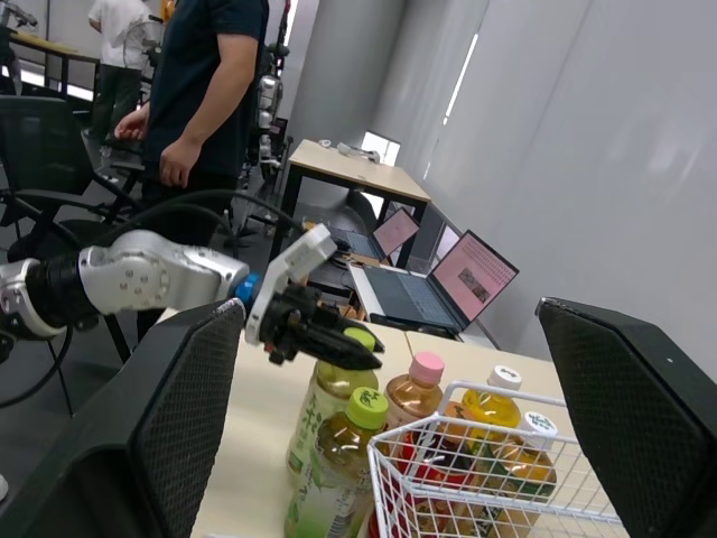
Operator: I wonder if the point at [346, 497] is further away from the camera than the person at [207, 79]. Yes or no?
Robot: no
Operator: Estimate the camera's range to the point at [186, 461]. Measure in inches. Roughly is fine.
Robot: 3
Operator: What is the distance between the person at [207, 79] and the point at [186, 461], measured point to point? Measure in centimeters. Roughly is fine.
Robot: 111
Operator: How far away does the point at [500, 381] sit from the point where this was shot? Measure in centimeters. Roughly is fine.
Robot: 34
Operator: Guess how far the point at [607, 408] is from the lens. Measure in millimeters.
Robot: 77
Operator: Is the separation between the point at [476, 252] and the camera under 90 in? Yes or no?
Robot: yes
